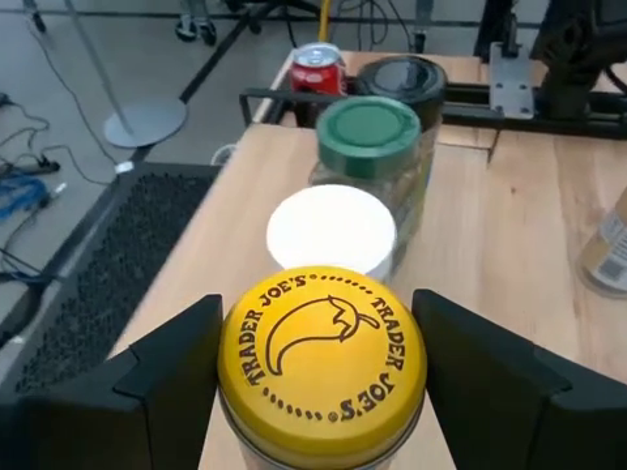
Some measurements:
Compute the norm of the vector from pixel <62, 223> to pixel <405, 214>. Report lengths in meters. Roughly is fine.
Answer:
1.70
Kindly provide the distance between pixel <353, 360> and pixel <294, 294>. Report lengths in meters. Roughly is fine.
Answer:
0.02
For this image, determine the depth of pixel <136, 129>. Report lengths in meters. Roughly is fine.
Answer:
1.91
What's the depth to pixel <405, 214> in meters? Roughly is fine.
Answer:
0.22
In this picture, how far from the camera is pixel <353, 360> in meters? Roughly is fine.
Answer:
0.09
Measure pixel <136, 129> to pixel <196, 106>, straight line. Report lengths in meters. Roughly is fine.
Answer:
0.31
